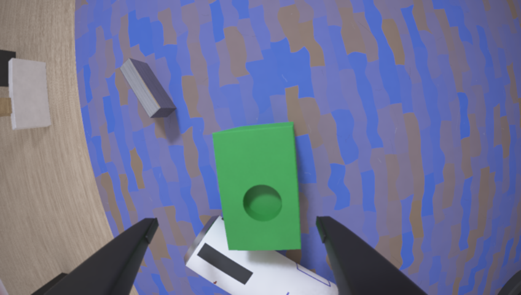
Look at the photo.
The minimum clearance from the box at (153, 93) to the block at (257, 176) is 0.062m.
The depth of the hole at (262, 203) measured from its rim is 0.010m.
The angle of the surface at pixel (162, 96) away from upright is 0°.
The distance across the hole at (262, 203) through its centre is 0.022m.
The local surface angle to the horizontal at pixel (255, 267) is 44°.
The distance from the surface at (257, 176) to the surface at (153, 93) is 0.119m.
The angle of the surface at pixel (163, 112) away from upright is 0°.
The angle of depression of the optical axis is 79°.
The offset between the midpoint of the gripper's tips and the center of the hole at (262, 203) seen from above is 0.010m.
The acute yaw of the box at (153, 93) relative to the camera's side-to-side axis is 53°.
